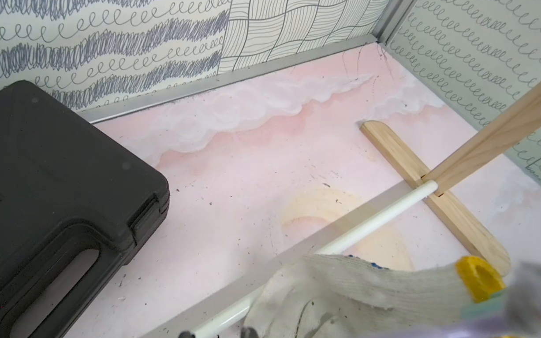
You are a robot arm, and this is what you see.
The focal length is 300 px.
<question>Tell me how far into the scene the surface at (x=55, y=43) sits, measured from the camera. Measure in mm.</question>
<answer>271 millimetres, roughly.</answer>
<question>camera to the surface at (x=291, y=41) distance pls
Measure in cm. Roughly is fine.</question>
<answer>52 centimetres from the camera.</answer>
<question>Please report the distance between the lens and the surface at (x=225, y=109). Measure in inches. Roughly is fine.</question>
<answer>Roughly 16 inches from the viewpoint.</answer>
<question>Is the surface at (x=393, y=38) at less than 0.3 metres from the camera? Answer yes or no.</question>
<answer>no</answer>
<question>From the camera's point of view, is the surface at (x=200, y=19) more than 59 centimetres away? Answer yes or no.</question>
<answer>no</answer>
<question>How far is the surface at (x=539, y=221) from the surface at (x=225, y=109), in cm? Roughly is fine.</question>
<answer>Estimated: 44 centimetres.</answer>
